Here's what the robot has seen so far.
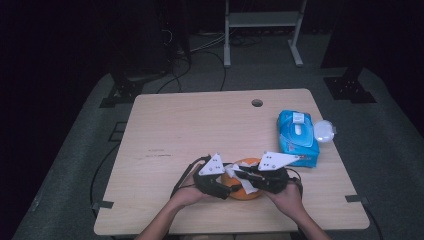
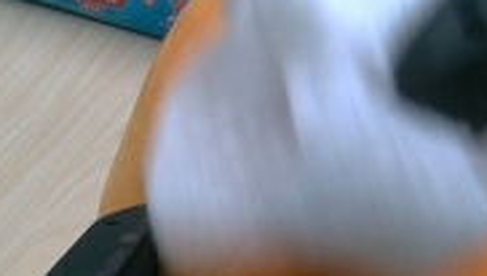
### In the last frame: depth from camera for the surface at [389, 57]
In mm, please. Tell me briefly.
64 mm, roughly.

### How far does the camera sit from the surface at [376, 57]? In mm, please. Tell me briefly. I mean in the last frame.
About 63 mm.

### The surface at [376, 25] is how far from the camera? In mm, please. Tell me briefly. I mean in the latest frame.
64 mm, roughly.

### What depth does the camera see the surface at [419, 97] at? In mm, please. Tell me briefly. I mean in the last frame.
64 mm from the camera.

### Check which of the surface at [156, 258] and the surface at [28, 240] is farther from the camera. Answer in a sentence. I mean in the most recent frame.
The surface at [28, 240] is the farther one.

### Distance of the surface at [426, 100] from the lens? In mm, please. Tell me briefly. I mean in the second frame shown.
Roughly 64 mm from the viewpoint.

